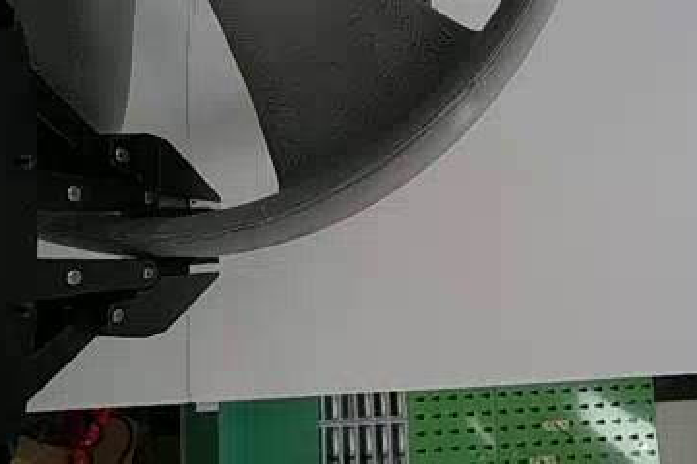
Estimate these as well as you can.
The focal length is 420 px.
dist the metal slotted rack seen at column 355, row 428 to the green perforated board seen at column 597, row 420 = 74.6 cm
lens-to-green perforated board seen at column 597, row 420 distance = 125.5 cm
